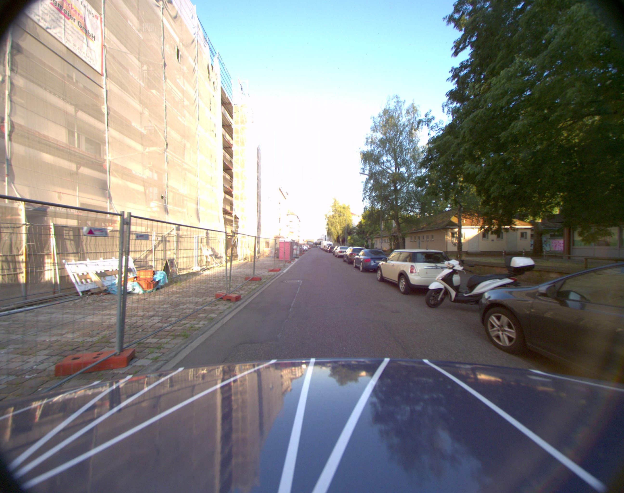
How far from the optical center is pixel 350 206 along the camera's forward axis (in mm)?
72703

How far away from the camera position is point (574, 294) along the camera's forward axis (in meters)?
2.40

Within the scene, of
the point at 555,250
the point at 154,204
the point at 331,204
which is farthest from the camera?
the point at 331,204

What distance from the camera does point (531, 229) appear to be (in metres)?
24.5

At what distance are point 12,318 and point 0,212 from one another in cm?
240

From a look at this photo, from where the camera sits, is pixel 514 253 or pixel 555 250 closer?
pixel 514 253

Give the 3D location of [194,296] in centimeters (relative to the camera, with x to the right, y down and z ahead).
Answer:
(-391, 155, 723)

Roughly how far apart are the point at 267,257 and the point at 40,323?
22834 millimetres

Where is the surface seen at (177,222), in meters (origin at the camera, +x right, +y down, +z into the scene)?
(-8.61, -1.65, 13.86)

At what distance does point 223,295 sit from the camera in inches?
295

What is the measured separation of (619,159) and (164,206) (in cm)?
1709

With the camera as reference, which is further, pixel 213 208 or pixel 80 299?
pixel 213 208

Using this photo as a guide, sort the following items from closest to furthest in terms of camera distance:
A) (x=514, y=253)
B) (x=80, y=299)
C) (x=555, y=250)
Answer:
1. (x=80, y=299)
2. (x=514, y=253)
3. (x=555, y=250)

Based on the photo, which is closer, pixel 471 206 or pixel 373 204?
pixel 471 206

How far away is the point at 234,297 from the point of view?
7135mm

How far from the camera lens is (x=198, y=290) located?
807 centimetres

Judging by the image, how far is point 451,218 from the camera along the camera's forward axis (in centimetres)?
2653

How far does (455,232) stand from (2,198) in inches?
1214

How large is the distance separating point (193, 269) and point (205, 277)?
6.86 feet

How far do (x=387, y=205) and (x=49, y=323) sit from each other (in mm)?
21294

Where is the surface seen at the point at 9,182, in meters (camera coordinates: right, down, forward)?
(-8.77, -1.92, 6.32)

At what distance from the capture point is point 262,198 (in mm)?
30619

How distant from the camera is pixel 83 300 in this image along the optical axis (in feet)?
20.4
